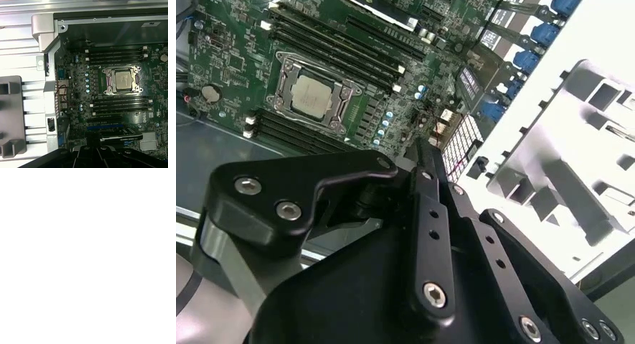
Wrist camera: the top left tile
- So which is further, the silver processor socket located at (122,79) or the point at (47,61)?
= silver processor socket located at (122,79)
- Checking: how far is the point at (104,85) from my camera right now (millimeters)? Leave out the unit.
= 358
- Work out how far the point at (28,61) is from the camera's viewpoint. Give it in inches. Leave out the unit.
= 14.8
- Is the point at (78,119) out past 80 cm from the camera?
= No.
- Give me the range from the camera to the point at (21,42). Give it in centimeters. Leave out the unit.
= 37.9
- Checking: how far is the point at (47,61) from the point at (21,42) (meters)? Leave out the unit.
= 0.207
